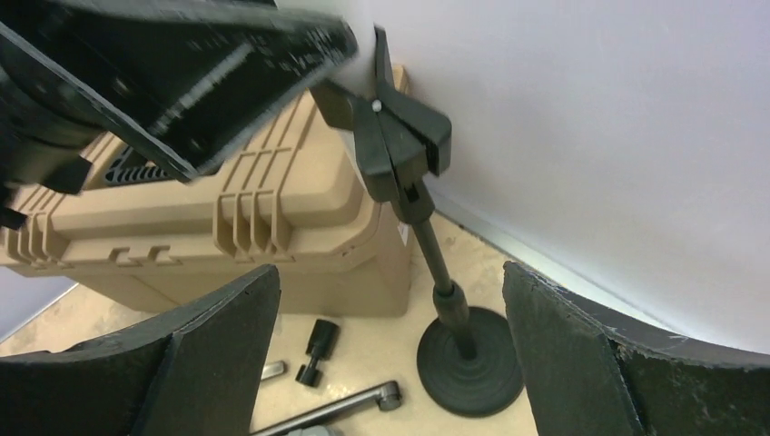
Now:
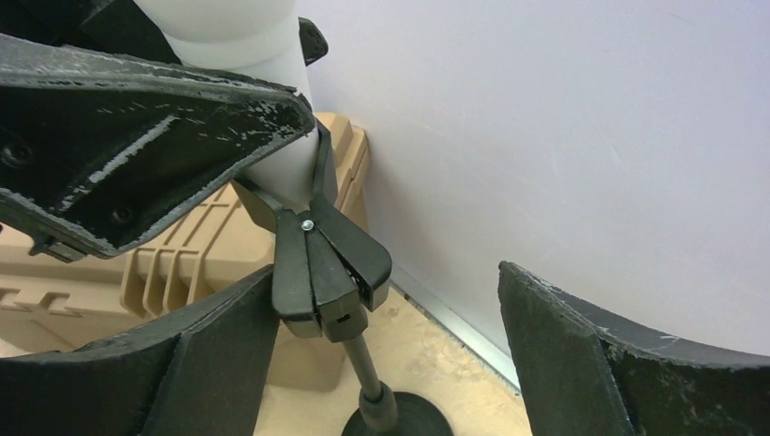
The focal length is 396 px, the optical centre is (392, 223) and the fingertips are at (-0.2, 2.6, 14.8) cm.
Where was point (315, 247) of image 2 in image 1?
[386, 123]
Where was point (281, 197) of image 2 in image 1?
[353, 91]
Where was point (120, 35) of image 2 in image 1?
out of view
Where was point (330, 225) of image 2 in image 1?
[395, 104]
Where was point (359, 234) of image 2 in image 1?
[420, 107]
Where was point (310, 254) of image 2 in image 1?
[382, 128]
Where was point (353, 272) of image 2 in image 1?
[420, 136]
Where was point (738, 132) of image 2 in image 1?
out of view
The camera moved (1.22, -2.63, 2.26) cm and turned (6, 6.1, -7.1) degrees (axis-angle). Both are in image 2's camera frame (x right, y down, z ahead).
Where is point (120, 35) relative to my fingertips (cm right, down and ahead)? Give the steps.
Match in image 1: out of view, so can't triangulate
Depth ≈ 12.9 cm
Right of the camera ≈ -9.0 cm
Down from the camera ≈ -6.2 cm
Offset = (right, down, depth) - fingertips = (-9.0, -6.2, 12.9) - (-0.2, 2.6, 14.8) = (-8.8, -8.8, -1.9) cm
Between the fingers? no
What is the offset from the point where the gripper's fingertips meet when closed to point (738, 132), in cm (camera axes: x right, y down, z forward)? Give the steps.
Match in image 1: out of view, so can't triangulate
Depth ≈ 15.7 cm
Right of the camera ≈ 14.0 cm
Down from the camera ≈ -3.7 cm
Offset = (right, down, depth) - fingertips = (14.0, -3.7, 15.7) - (-0.2, 2.6, 14.8) = (14.2, -6.3, 0.9) cm
Between the fingers? no
